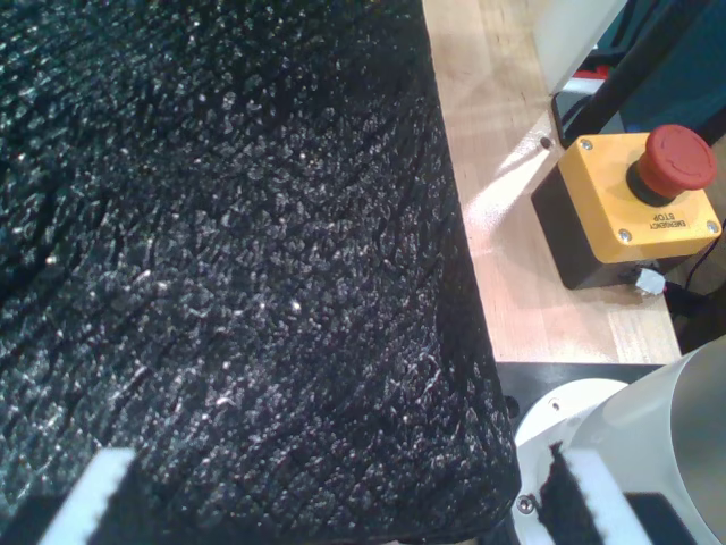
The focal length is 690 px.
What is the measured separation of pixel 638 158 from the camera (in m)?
0.384

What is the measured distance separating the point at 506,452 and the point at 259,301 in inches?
4.20

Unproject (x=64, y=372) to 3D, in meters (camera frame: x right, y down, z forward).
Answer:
(-0.097, 0.031, 0.225)

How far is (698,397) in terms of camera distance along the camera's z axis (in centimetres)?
24.9

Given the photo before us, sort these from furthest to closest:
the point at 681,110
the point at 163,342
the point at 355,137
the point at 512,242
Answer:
the point at 681,110
the point at 512,242
the point at 355,137
the point at 163,342

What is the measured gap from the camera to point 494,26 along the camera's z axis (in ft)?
1.625

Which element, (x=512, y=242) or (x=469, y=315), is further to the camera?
(x=512, y=242)

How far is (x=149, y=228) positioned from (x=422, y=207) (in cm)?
11.5

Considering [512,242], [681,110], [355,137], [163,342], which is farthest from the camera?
[681,110]

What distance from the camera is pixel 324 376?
24.7cm

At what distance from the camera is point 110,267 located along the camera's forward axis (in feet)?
0.809

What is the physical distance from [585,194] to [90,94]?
0.824 feet

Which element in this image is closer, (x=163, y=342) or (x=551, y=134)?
(x=163, y=342)

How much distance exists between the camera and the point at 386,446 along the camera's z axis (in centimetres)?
24.1

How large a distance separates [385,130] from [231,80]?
7.2cm

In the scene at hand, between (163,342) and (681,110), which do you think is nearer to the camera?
(163,342)

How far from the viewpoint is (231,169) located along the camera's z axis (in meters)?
0.284

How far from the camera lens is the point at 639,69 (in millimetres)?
413

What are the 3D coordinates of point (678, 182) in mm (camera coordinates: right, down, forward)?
(156, -47, 345)

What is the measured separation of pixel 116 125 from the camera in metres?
0.282

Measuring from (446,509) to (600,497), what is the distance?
13.9cm

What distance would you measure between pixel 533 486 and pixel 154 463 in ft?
0.615

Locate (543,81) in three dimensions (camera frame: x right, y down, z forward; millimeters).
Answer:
(124, -136, 482)
